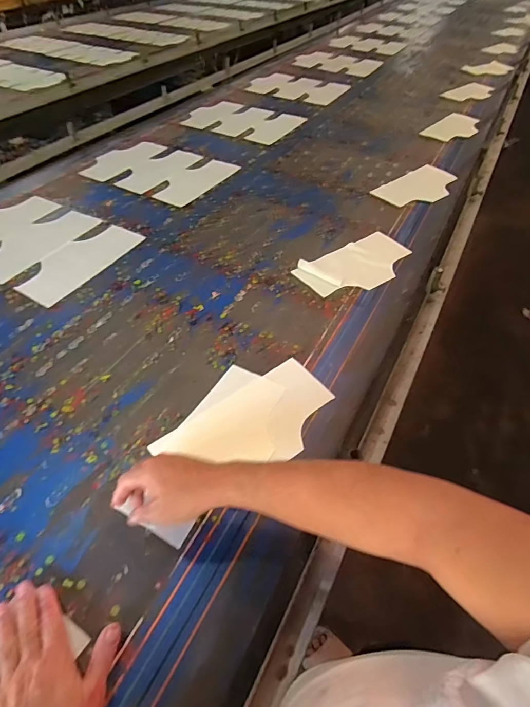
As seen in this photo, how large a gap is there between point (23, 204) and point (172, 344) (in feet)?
2.29

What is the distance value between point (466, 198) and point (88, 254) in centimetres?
107.4

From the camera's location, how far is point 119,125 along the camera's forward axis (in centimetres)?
146.4

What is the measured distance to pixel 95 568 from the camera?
1.668ft

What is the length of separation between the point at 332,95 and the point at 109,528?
1.89 meters

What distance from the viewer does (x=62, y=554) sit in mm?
518

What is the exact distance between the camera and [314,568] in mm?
529

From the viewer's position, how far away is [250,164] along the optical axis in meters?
1.29

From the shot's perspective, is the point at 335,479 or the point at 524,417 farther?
the point at 524,417

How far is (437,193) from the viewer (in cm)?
118.2

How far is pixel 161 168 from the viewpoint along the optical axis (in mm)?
1238

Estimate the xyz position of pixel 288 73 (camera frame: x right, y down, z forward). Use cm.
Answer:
(11.5, -137.1, 192.6)

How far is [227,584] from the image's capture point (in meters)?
0.49

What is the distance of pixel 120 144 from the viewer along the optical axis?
1.35 metres

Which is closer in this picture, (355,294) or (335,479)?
(335,479)

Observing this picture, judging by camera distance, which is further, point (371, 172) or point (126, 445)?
point (371, 172)

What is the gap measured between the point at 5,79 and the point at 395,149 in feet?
5.87

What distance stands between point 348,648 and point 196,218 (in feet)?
4.28

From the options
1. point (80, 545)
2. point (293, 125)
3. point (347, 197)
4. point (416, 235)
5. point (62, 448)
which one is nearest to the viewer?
point (80, 545)

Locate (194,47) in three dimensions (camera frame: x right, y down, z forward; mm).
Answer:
(-407, -1779, 2281)

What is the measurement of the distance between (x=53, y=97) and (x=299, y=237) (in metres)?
1.44

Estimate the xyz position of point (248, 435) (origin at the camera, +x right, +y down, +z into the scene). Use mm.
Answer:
(-27, 133, 635)

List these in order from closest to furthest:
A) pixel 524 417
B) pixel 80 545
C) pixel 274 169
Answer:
pixel 80 545 → pixel 274 169 → pixel 524 417
